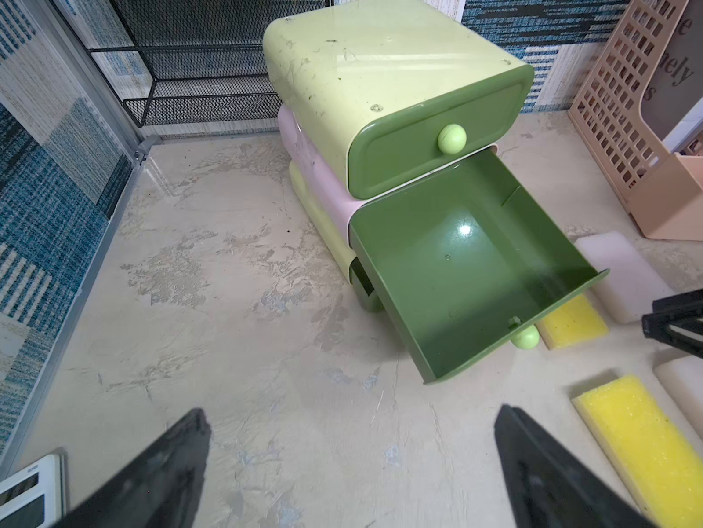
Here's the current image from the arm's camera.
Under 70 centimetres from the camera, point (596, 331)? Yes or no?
yes
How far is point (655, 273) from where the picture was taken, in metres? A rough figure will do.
approx. 0.37 metres
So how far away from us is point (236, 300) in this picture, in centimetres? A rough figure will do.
approx. 39 centimetres
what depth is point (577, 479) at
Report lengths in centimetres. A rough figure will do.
approx. 7 centimetres
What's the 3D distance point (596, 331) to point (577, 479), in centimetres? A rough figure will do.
approx. 35 centimetres
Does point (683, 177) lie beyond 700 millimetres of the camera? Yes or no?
no
